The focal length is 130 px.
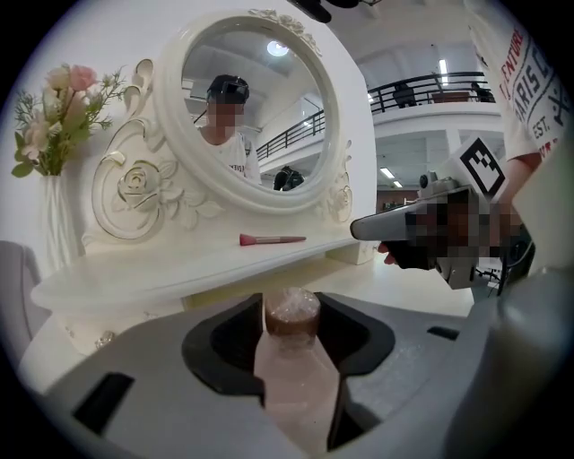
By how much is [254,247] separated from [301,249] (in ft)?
0.244

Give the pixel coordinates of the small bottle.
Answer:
(296,381)

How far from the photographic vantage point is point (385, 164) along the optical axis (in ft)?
13.288

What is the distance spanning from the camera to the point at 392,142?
239.7cm

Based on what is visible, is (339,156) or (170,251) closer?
(170,251)

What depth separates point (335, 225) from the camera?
1.482 ft

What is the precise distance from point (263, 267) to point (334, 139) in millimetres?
462

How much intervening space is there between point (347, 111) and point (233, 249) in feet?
2.179

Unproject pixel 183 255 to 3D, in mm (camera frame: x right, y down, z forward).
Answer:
(-171, 43, 188)

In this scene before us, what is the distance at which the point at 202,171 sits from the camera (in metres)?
0.183

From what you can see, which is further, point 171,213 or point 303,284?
point 303,284

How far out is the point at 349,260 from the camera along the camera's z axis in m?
0.373

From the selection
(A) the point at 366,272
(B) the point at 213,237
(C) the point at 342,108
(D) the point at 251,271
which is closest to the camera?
(D) the point at 251,271

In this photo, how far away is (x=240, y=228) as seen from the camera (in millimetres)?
251

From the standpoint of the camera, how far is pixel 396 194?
5015 mm

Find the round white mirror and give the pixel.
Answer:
(256, 116)

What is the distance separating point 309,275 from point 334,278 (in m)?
0.058

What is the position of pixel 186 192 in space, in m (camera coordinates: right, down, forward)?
(-0.161, -0.058, 0.181)

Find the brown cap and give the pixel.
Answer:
(292, 314)

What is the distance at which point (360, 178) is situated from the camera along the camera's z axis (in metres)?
0.573
